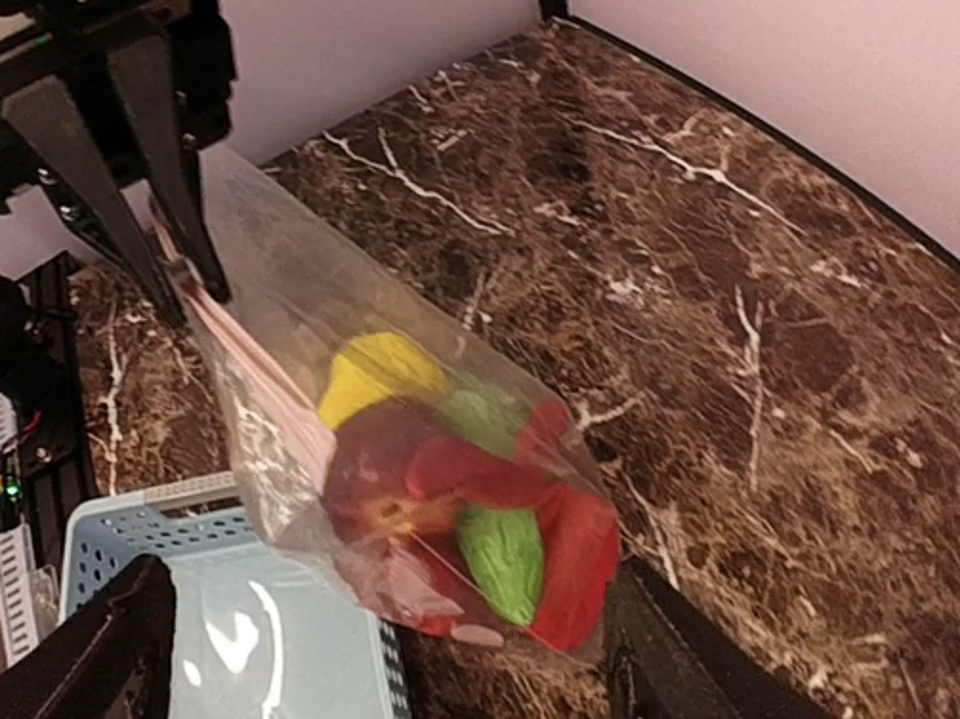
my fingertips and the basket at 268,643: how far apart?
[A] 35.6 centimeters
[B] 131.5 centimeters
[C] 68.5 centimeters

A

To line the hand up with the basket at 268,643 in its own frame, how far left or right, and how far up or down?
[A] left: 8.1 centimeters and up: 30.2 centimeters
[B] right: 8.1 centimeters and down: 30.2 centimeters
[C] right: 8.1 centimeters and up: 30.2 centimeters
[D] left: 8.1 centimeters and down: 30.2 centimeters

D

